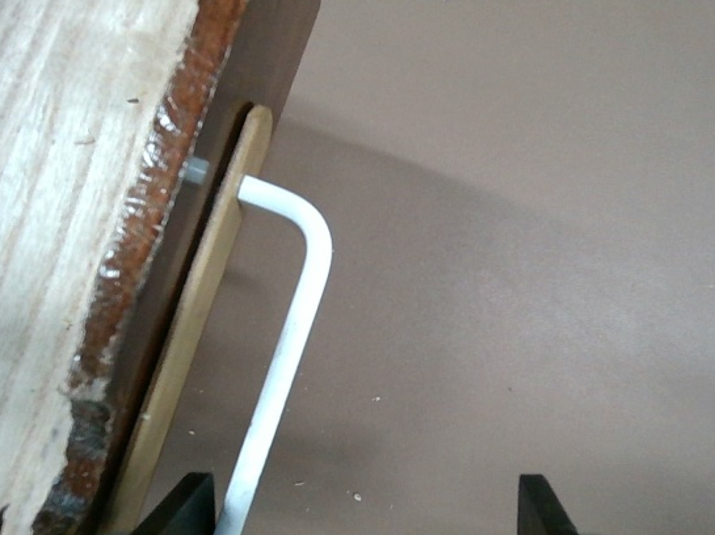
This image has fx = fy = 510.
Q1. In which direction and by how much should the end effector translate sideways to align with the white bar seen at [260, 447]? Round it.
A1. Left: 3cm.

